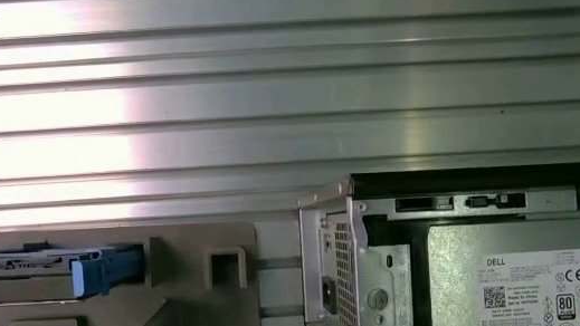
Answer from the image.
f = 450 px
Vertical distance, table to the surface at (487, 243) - 156 millimeters
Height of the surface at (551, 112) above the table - 0 millimeters
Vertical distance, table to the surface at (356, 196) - 167 millimeters
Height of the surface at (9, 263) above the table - 152 millimeters
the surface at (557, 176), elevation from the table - 168 millimeters
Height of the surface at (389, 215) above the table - 166 millimeters
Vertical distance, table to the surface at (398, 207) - 166 millimeters
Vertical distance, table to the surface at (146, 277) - 44 millimeters
